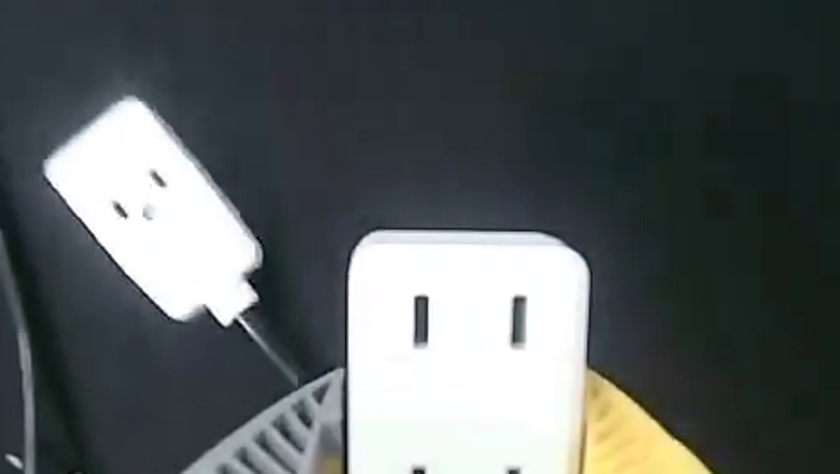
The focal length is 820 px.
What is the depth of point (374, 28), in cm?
22.1
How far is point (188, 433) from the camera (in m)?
0.216
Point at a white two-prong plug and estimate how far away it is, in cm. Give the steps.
Location: (465, 321)
Edges: (349, 438), (580, 438)
Apparent span = 580 − 349 = 231 px
Physical span ≈ 3.1 cm
Depth = focal length × physical span ÷ apparent span = 820 × 3.1 ÷ 231 = 11.0 cm
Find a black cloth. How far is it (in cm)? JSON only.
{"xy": [725, 66], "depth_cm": 22.6}
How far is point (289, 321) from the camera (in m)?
0.219
